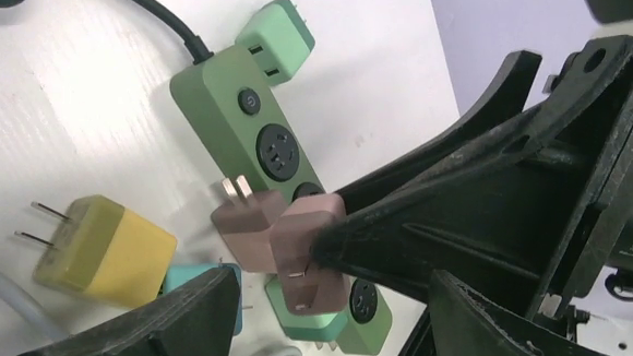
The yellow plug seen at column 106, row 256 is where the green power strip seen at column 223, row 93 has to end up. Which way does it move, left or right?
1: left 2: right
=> 1
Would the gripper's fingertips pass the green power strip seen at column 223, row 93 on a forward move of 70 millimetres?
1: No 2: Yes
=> 1
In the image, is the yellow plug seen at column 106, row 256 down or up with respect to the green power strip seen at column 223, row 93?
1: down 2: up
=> 1
